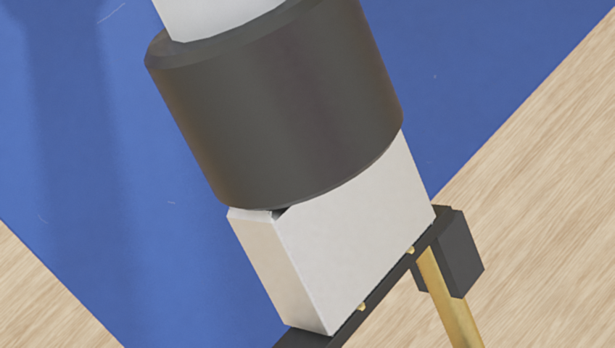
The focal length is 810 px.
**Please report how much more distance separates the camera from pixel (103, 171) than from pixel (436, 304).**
206 mm

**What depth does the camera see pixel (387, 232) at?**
309 mm

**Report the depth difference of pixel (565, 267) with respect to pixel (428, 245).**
902 mm

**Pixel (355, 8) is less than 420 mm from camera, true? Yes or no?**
Yes

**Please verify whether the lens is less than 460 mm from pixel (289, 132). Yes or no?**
Yes

